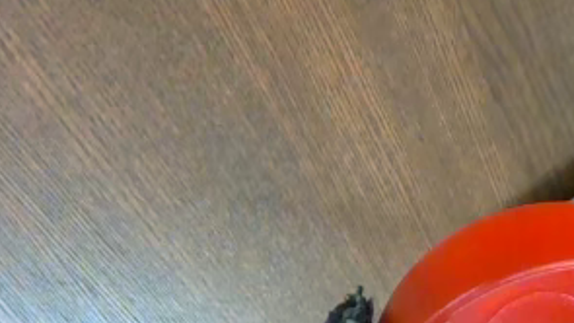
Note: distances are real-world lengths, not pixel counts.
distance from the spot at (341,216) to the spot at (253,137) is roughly 5.9 cm
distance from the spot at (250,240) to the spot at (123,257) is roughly 5.2 cm
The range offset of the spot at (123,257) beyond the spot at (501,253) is 19.5 cm.
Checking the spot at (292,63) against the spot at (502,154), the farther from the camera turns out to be the spot at (502,154).
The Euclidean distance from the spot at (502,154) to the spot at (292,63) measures 12.5 cm.
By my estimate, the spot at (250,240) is 29.0 cm from the camera.
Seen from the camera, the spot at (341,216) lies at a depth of 30.0 cm.
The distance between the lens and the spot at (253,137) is 27.4 cm.
